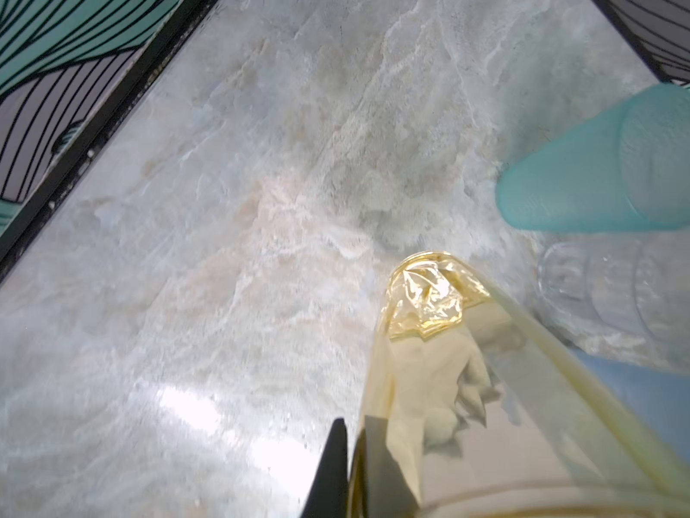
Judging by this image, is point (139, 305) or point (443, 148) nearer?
point (139, 305)

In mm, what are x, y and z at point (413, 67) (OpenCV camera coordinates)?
(61, -159, 261)

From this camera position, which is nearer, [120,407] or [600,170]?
[600,170]

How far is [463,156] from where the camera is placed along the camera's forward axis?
0.887 ft

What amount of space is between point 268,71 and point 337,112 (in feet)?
0.200

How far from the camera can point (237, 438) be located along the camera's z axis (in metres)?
0.234

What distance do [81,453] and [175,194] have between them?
19.1 cm

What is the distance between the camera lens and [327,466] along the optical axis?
71 millimetres

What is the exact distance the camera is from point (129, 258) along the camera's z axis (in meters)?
0.221

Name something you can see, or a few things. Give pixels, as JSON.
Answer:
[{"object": "amber glass", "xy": [460, 358]}]

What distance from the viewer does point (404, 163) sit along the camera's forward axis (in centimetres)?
26.0

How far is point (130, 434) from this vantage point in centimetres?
22.1

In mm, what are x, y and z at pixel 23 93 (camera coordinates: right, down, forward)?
(-220, -106, 208)

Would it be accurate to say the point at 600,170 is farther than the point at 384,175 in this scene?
No

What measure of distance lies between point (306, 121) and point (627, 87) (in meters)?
0.343

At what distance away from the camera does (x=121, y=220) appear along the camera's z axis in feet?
0.723

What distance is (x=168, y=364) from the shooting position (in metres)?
0.225

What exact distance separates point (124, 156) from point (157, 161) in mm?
22
